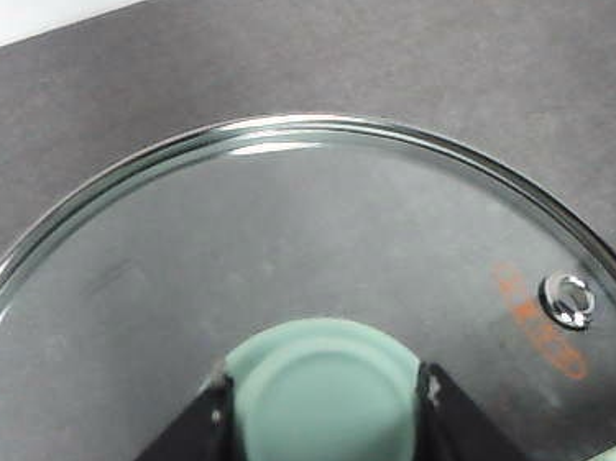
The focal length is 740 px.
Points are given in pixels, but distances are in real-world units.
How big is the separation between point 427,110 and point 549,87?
0.263ft

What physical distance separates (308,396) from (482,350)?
0.298m

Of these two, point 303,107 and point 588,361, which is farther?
point 303,107

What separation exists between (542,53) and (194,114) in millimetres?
229

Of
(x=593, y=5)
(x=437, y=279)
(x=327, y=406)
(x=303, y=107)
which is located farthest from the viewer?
(x=593, y=5)

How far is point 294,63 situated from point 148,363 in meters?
0.215

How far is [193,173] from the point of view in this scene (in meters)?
0.174

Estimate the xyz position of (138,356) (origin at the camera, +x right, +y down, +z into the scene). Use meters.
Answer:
(-0.085, 0.064, 0.380)

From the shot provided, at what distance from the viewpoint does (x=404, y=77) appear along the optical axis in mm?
478

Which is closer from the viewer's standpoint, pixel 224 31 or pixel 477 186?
pixel 477 186

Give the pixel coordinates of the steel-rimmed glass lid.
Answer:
[316,383]

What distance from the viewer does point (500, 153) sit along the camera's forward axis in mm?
450

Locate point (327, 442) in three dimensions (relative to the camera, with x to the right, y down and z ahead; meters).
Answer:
(0.003, 0.030, 0.105)

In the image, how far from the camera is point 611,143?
17.80 inches

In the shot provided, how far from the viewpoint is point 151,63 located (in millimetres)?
480

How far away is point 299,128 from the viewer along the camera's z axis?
17.7 centimetres

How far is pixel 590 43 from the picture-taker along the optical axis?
48.6 centimetres

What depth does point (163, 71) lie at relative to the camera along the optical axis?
0.477 metres
